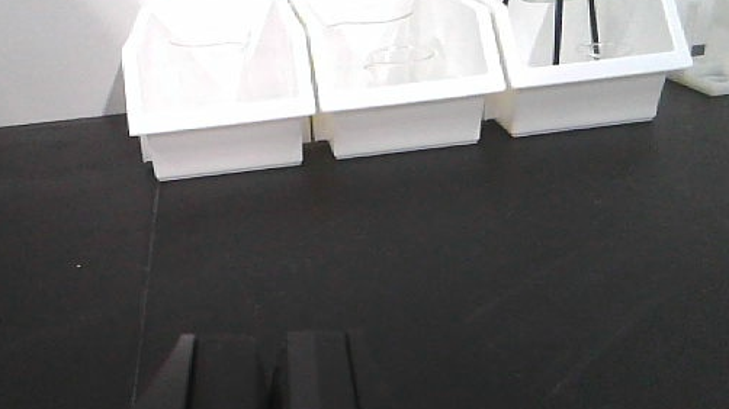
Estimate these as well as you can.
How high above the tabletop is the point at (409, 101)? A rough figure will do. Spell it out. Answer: five centimetres
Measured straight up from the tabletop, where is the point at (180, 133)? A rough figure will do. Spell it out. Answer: five centimetres
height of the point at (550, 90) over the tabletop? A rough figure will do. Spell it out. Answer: four centimetres
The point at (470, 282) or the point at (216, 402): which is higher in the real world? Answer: the point at (216, 402)
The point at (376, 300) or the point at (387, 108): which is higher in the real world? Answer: the point at (387, 108)
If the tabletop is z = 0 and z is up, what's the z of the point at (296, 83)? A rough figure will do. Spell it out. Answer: seven centimetres
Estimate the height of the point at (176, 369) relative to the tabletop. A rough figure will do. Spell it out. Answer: eighteen centimetres
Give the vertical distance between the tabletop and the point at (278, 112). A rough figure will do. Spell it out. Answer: six centimetres
